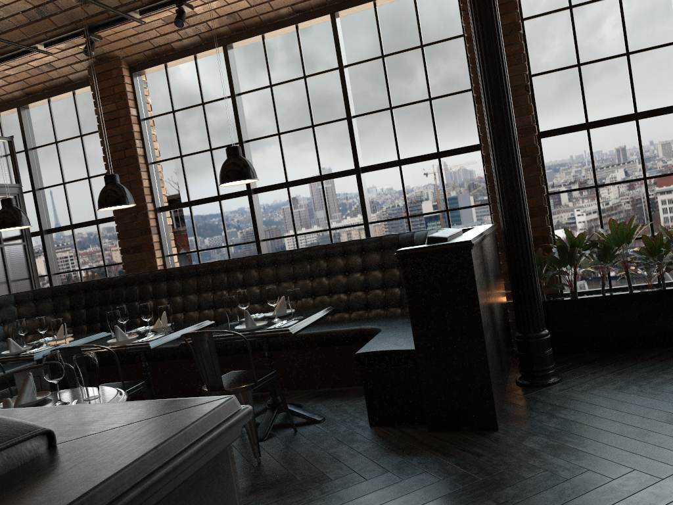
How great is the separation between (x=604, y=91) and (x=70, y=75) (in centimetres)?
569

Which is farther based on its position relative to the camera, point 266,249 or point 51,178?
point 51,178

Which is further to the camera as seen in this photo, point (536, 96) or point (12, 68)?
point (12, 68)

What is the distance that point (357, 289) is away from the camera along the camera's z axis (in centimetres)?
532

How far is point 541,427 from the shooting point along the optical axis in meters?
3.42

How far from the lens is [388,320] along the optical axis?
16.0 ft

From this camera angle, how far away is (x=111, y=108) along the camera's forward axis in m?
6.55

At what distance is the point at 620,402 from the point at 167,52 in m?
5.50

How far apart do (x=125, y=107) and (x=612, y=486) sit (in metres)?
5.92

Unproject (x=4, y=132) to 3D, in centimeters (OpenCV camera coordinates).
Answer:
(-420, -152, 737)

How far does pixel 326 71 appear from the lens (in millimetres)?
5874

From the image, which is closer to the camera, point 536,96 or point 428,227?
point 536,96

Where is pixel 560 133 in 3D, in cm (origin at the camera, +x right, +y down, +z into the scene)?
(200, -106, 520)

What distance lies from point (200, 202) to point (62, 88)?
225 centimetres

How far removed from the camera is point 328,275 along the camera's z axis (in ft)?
17.9

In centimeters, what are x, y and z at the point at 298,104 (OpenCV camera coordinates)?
(-40, -153, 602)

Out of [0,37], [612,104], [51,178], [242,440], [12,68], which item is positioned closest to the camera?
[242,440]

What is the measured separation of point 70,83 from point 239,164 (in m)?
3.94

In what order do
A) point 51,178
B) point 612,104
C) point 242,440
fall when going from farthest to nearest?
1. point 51,178
2. point 612,104
3. point 242,440

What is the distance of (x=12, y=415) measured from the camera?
900 mm

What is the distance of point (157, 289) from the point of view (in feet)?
20.0

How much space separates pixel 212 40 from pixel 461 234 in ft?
12.1

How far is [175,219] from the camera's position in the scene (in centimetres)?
665
